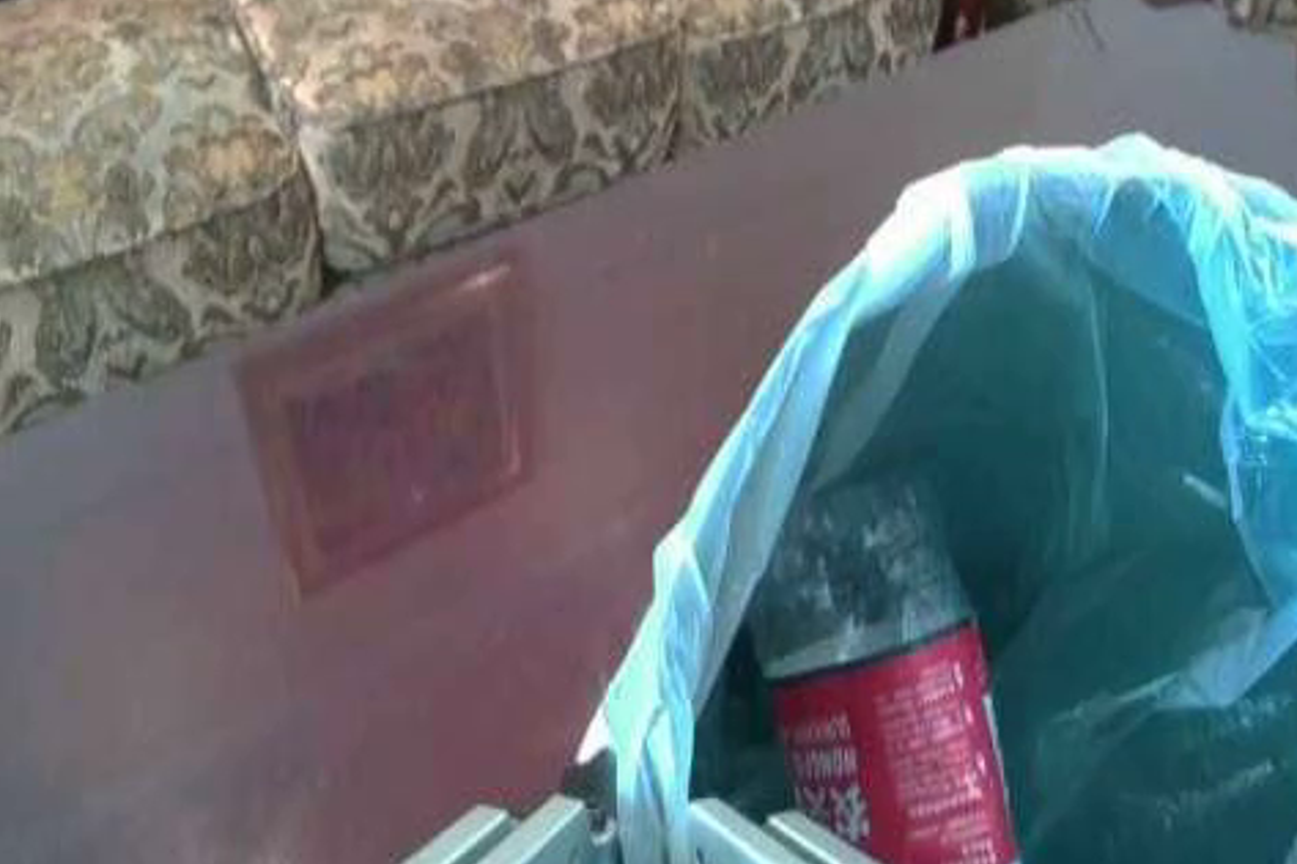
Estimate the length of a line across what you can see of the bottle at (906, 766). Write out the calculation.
True size ≈ 5.6 cm
Edges: (796, 792), (996, 745)
Apparent size = √((996 − 796)² + (792 − 745)²) = 205 px
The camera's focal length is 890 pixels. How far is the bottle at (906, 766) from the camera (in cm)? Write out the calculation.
Depth = focal length × true size / apparent size = 890 × 5.6 / 205 = 24.3 cm
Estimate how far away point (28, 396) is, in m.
1.033
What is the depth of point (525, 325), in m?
0.769
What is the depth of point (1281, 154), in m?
0.890
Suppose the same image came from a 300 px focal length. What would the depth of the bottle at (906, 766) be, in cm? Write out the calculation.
Depth = focal length × true size / apparent size = 300 × 5.6 / 205 = 8.2 cm
